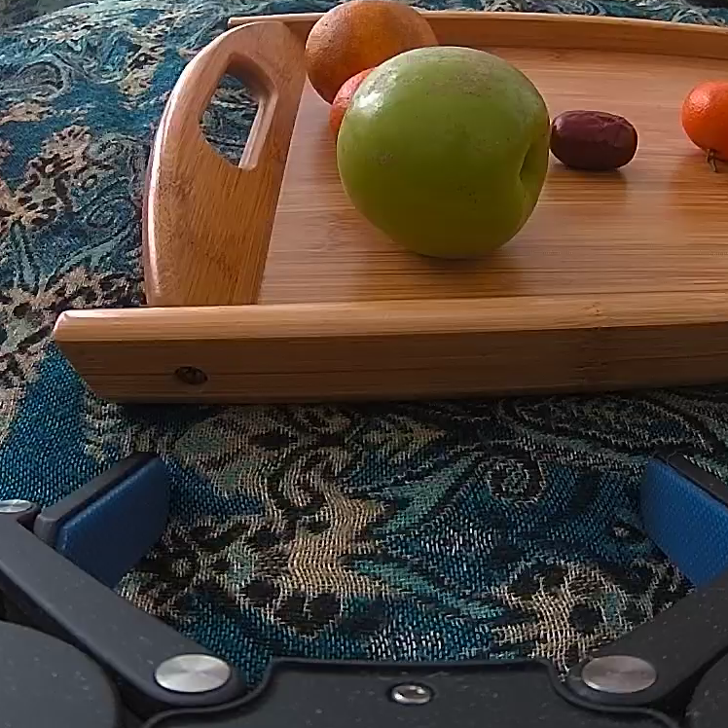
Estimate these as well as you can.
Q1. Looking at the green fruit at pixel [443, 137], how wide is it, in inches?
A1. 2.1 in

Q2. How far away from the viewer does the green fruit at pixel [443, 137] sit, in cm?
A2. 17.4 cm

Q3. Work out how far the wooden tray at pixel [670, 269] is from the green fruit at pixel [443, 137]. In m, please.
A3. 0.082 m

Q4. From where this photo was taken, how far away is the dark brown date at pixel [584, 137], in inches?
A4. 9.5 in

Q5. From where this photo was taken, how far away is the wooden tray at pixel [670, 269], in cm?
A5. 20.6 cm

